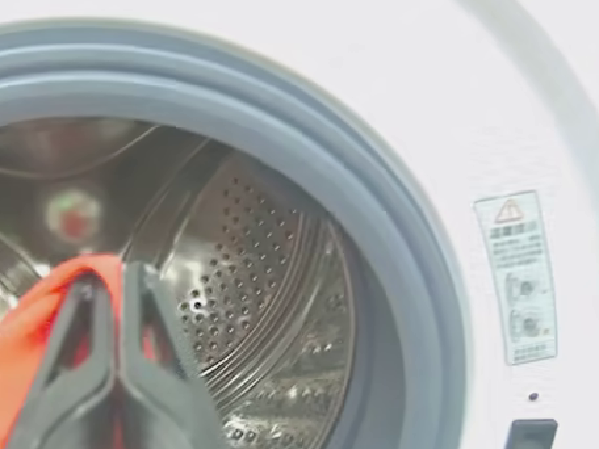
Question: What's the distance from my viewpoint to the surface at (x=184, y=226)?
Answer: roughly 0.668m

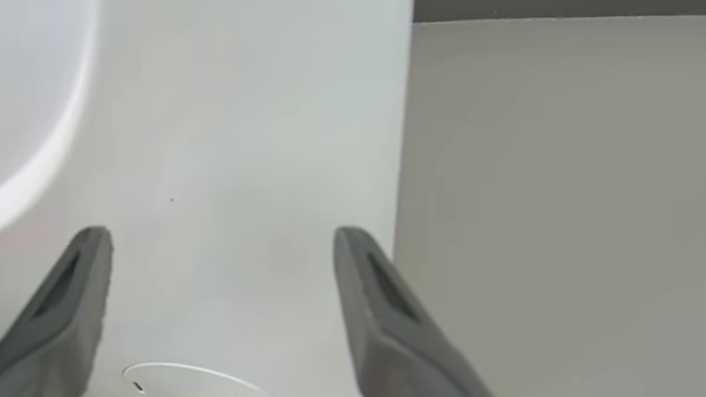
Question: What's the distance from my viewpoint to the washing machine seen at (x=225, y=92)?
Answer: roughly 0.169m

